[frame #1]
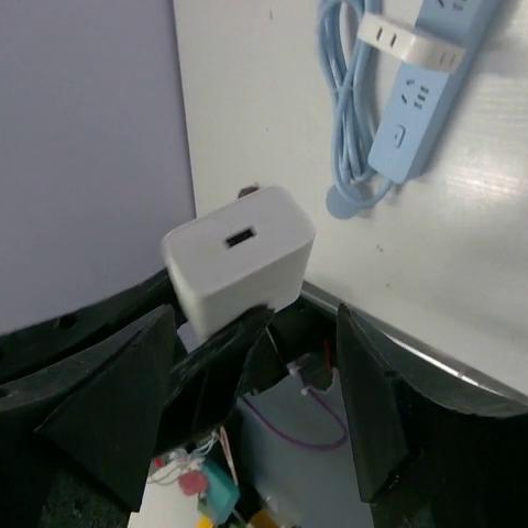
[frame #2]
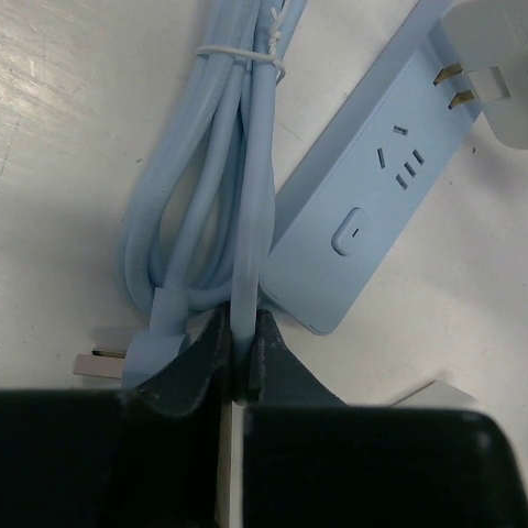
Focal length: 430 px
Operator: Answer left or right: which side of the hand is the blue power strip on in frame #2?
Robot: Right.
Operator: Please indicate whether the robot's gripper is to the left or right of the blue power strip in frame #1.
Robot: Left.
